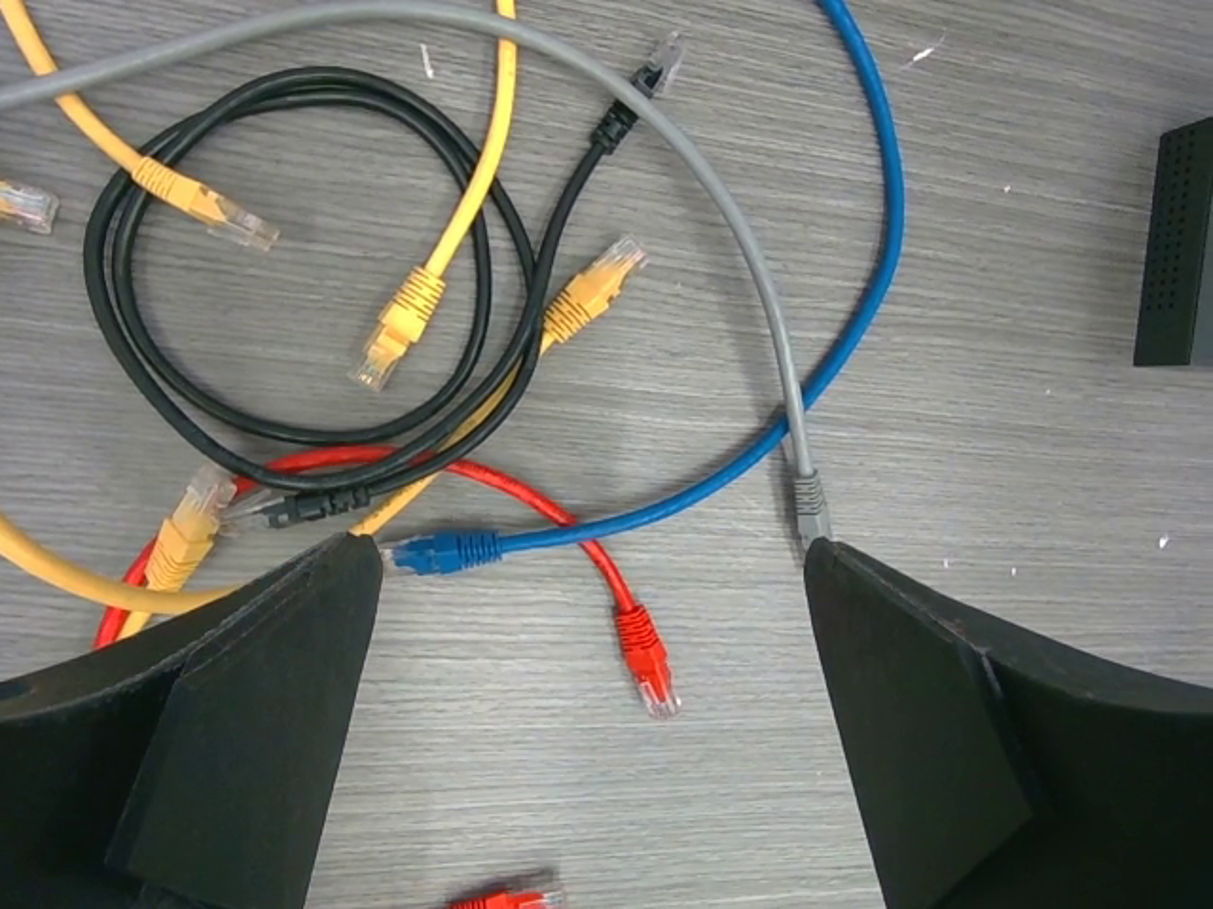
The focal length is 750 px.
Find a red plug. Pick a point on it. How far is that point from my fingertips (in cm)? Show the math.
Where the fingertips would meet: at (591, 550), depth ≈ 14.9 cm
Red plug: at (641, 644), depth ≈ 27.1 cm
Forward = object depth - fingertip depth = 27.1 - 14.9 = 12.2 cm
Right of the fingertips ≈ 1.5 cm
Down from the fingertips ≈ 4.9 cm
Straight-line distance = √(forward² + right² + down²) = √(12.2² + 1.5² + 4.9²) = 13.2 cm
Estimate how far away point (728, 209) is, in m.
0.25
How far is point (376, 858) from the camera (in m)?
0.27
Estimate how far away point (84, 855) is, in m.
0.07
